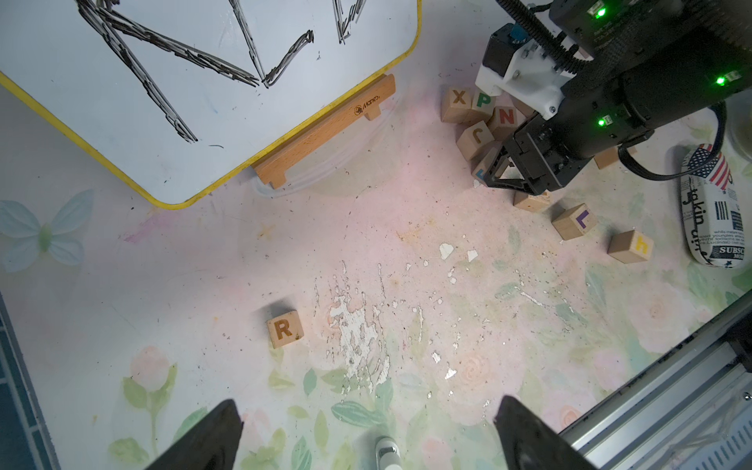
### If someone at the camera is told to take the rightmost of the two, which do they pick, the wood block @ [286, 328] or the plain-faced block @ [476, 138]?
the plain-faced block

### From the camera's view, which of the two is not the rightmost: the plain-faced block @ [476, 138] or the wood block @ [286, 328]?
the wood block

